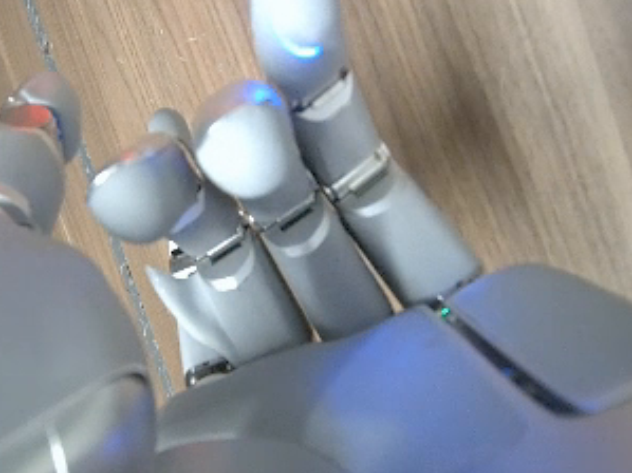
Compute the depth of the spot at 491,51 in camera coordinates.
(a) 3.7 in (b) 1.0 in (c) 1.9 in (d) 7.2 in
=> (d) 7.2 in
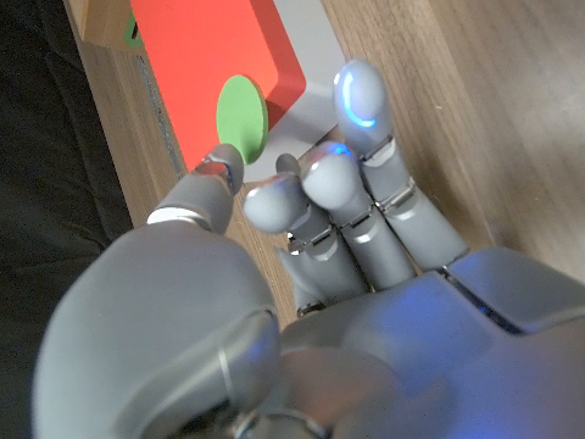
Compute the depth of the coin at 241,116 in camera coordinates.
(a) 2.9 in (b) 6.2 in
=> (b) 6.2 in
